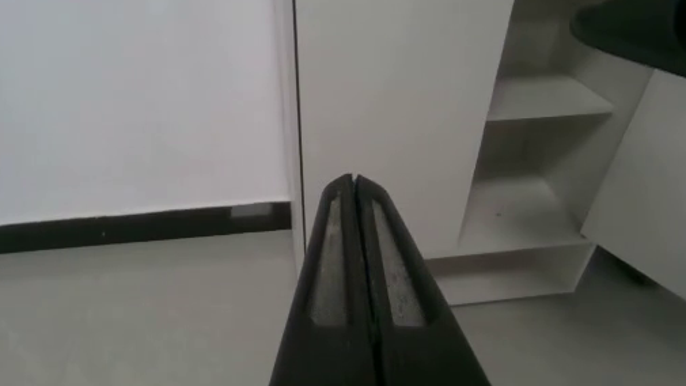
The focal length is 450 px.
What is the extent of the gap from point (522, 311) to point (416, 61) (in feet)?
1.716

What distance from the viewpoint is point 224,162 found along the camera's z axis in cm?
82.2

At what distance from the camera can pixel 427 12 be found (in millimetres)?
488

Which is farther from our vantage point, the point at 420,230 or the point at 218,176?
the point at 218,176

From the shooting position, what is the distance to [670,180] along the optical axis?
23.91 inches

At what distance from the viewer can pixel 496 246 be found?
73.1 centimetres

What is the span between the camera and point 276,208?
2.904 ft

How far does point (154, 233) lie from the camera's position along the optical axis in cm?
85.8

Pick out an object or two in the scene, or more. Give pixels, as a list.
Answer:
- black slipper [658, 21]

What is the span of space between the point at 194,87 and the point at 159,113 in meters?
0.079

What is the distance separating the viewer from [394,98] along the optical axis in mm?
536

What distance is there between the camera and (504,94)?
2.354ft

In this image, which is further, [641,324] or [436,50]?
[641,324]

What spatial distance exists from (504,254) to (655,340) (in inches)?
10.92

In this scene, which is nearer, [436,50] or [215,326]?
[436,50]

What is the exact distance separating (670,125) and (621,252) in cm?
20.6

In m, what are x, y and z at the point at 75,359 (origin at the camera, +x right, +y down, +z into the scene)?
(-0.433, 0.269, 0.677)

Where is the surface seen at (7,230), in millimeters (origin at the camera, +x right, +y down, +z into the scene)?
(-639, 71, 798)
